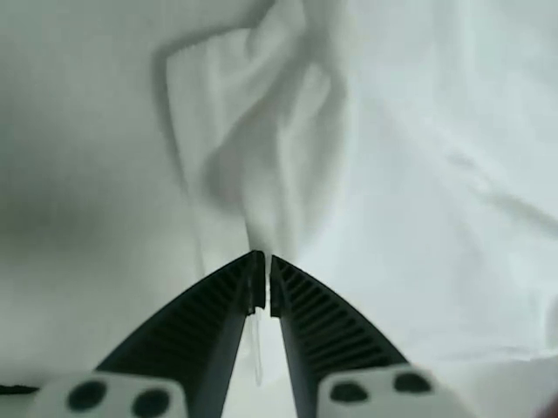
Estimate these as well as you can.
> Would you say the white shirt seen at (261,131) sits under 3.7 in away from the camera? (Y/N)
N
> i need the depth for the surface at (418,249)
roughly 5.8 in
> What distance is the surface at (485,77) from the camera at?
roughly 5.1 in
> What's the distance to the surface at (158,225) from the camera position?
roughly 5.4 in
